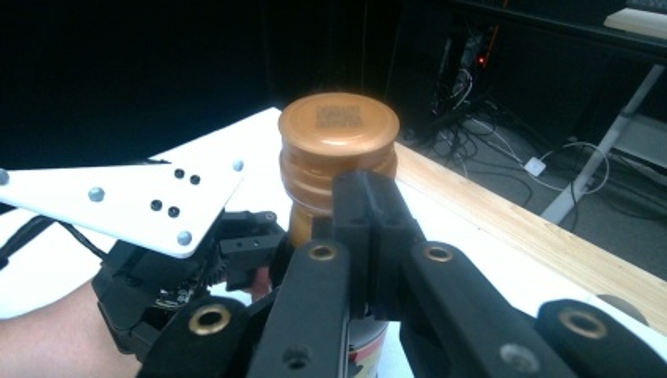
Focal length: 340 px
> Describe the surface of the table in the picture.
The table has a white top with a light wooden edge.
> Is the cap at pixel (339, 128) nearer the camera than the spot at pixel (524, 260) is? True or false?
true
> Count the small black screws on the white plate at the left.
There are four small black screws on the white plate.
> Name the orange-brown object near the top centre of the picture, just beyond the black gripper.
It is the cap and neck of a bottle.
